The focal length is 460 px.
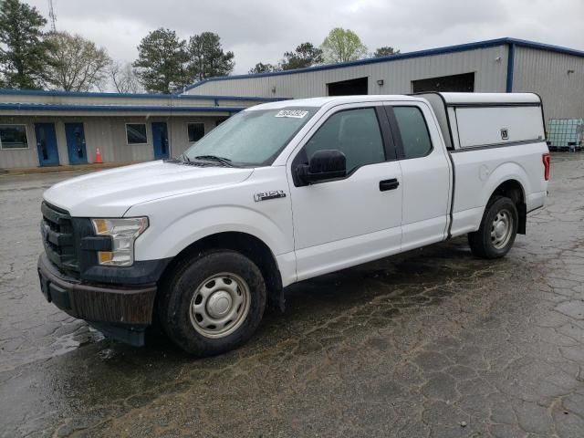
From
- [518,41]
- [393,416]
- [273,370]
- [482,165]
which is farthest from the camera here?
[518,41]

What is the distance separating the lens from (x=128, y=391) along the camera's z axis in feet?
10.3

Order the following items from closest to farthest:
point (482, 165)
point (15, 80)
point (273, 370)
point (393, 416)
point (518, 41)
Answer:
point (393, 416) → point (273, 370) → point (482, 165) → point (518, 41) → point (15, 80)

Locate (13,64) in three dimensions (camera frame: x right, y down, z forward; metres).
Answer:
(-25.17, -13.96, 41.78)

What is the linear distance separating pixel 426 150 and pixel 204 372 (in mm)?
3046

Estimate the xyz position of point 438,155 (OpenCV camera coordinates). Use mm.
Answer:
(1519, -658, 4801)

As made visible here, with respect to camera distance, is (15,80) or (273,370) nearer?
(273,370)

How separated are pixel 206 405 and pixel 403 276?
3087 mm

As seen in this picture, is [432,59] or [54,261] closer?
[54,261]

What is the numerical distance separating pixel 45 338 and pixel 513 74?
21.4 m

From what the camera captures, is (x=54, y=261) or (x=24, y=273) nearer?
(x=54, y=261)

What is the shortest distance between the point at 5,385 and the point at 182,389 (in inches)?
50.6

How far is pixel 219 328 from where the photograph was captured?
3.54m

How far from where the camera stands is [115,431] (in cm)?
272

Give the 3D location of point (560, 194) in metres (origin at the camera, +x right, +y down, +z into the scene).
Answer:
(6.18, -0.56, 10.65)

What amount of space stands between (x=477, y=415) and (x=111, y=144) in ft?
88.0

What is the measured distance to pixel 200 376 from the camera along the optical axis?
3.29m

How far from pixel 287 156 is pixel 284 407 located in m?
1.89

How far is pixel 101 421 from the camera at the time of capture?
9.26 feet

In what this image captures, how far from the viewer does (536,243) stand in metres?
6.57

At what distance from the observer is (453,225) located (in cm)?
504

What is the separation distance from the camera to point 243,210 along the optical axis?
135 inches

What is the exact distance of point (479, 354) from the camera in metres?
3.48
